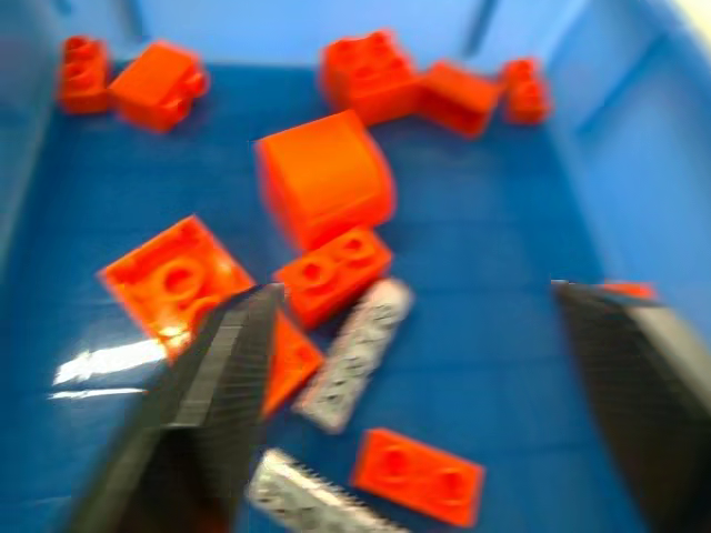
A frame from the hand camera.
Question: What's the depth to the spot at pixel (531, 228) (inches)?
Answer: It's roughly 7.2 in from the lens.

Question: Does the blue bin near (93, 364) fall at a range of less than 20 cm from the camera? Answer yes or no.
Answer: Yes.

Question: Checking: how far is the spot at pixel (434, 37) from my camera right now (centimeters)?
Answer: Maybe 20.1 cm.

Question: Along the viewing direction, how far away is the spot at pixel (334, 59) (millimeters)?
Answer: The camera is 184 mm from the spot at pixel (334, 59).

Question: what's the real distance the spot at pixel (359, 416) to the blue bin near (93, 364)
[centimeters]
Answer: I'd say 8.6 cm.

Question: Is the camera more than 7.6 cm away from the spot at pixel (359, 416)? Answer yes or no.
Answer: Yes.

